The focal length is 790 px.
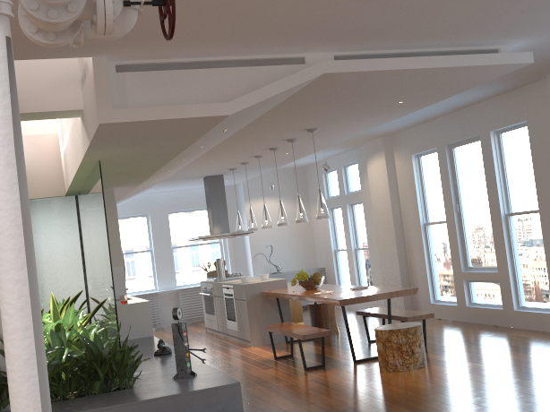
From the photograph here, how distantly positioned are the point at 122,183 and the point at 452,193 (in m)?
4.22

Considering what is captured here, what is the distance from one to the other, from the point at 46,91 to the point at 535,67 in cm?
447

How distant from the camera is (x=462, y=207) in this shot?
33.6 feet

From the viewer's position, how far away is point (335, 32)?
5.31 m

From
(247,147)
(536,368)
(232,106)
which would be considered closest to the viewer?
(232,106)

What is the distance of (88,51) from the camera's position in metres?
5.09

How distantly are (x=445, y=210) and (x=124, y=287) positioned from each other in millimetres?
5111

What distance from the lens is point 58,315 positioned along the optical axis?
715 cm

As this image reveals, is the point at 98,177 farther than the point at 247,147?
No

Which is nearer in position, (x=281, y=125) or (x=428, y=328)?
(x=281, y=125)

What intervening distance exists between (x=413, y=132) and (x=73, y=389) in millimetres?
6525

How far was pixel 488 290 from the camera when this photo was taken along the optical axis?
32.3ft

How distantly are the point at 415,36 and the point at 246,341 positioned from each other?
6199 mm

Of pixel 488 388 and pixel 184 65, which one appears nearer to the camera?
pixel 184 65

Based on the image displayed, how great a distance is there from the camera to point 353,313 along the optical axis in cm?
1308

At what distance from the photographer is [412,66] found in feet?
19.4

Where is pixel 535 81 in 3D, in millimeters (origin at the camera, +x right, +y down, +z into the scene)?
(2763, -1327, 8296)

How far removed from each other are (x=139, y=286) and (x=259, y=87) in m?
10.0

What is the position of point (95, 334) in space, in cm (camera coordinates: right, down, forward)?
(-140, 101, 632)

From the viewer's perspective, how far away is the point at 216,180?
1290cm

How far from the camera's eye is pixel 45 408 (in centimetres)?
233

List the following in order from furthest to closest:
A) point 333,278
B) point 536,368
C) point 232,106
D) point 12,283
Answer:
point 333,278, point 536,368, point 232,106, point 12,283

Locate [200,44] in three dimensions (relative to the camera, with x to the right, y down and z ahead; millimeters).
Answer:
(-488, -1060, 5219)
